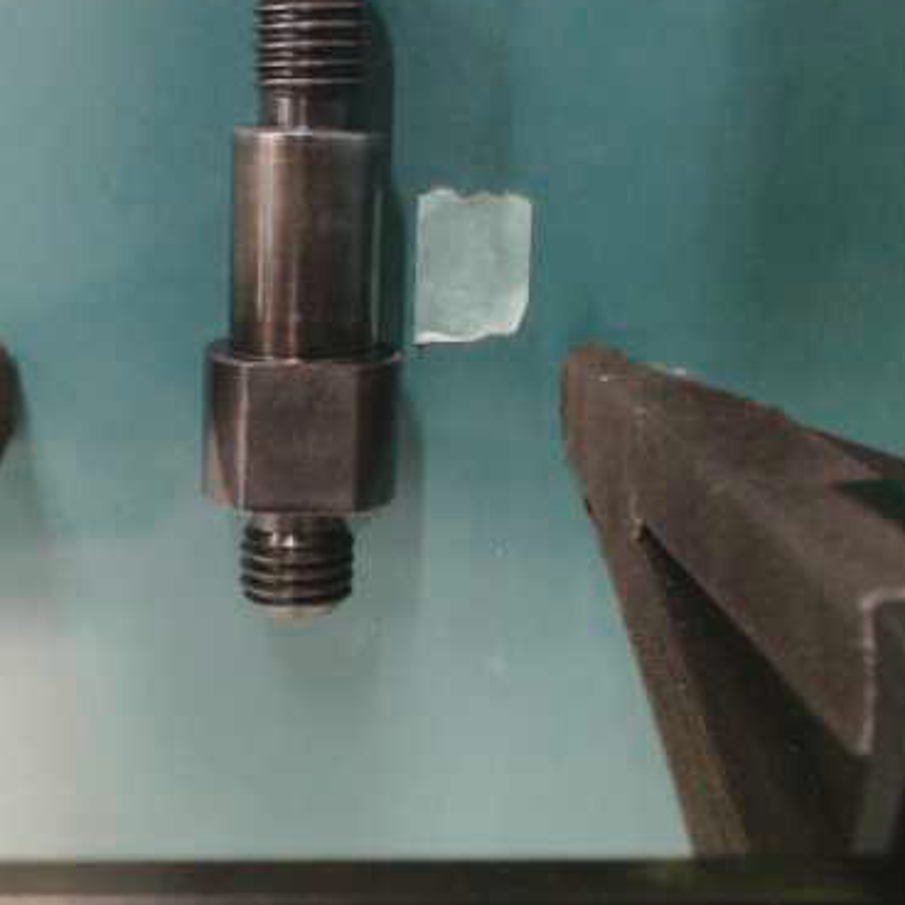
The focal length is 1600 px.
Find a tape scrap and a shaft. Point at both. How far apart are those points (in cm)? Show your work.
Tape scrap: pixel (473, 261), depth ≈ 16.4 cm
Shaft: pixel (306, 375), depth ≈ 15.1 cm
Gap in the image plane ≈ 2.1 cm
Depth gap = 16.4 − 15.1 = 1.3 cm
Distance = √(gap in the image plane² + depth gap²) = √(2.1² + 1.3²) = 2.5 cm
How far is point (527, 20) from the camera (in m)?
0.159
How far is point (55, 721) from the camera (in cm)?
17.6
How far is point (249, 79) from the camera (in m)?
0.160
